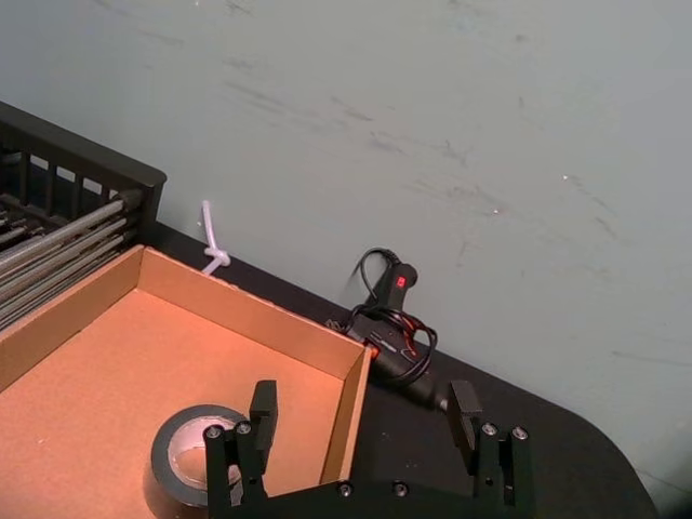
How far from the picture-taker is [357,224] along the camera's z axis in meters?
0.410

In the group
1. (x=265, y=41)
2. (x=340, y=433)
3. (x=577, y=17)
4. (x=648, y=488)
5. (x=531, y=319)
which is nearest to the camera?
(x=340, y=433)

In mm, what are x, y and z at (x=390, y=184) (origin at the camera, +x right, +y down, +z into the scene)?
(38, -74, 389)

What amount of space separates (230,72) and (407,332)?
27.5 cm

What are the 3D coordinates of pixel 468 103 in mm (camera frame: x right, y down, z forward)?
(99, -135, 351)

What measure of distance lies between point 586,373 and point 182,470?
0.399 metres

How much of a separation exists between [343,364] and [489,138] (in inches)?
8.88

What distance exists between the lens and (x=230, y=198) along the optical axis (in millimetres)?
424

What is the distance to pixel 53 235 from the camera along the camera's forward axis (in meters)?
0.242

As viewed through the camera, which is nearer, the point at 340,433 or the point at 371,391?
the point at 340,433

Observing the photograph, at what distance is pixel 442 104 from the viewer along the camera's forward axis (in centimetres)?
35.5

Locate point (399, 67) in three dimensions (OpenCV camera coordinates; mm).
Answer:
(42, -163, 349)

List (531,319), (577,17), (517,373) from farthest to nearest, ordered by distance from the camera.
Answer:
(517,373), (531,319), (577,17)

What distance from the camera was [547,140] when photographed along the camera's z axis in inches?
13.92

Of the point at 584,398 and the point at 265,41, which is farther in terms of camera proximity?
the point at 584,398

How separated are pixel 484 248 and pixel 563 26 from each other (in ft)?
0.613

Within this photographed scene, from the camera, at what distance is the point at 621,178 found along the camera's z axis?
14.07 inches

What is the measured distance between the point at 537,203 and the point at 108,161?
0.356m

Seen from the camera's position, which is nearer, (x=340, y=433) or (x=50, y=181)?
(x=340, y=433)

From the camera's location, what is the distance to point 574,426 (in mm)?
423

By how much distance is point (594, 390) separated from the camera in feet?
1.476

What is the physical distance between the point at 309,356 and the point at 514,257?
21.1cm

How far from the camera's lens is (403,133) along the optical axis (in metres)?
0.369
